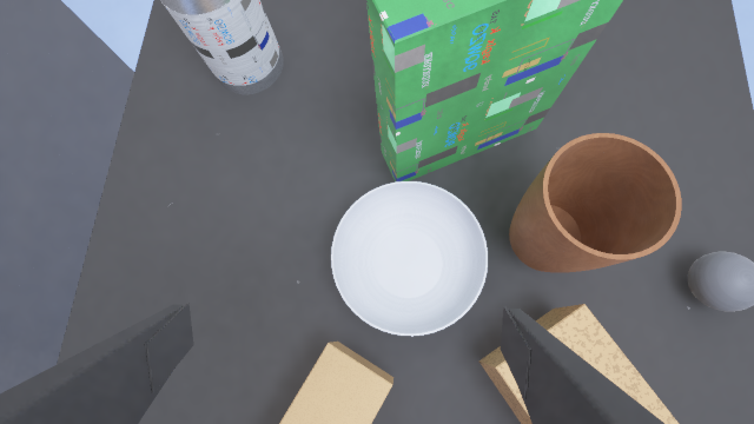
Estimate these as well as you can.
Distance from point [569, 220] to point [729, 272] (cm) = 10.6
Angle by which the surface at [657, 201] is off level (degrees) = 89
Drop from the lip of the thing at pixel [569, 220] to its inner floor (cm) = 10.6
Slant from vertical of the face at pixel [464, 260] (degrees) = 47
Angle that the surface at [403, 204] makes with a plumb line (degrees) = 43
